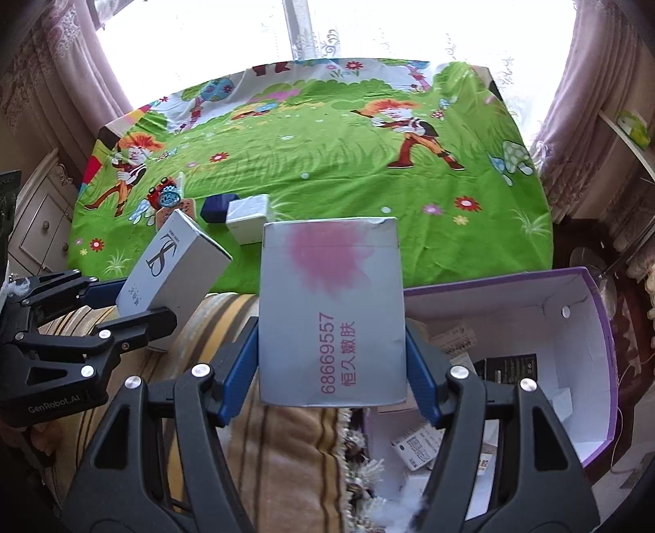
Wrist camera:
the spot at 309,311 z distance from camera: 4.2 in
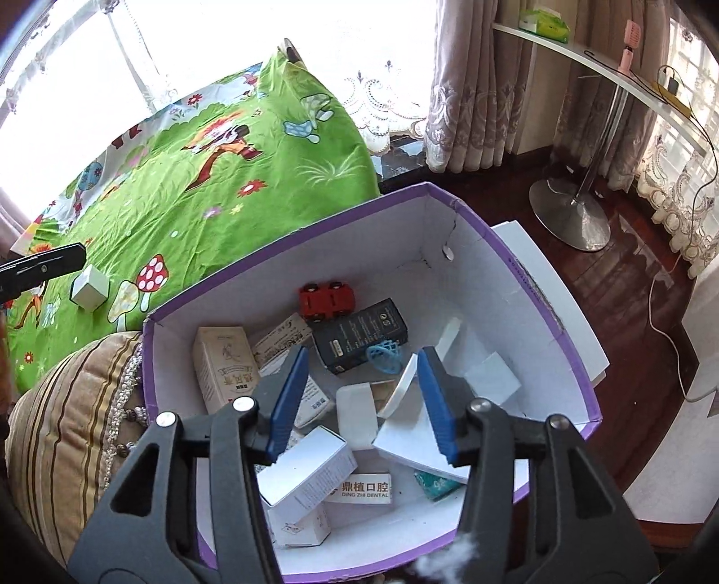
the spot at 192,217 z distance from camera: 10.8 in
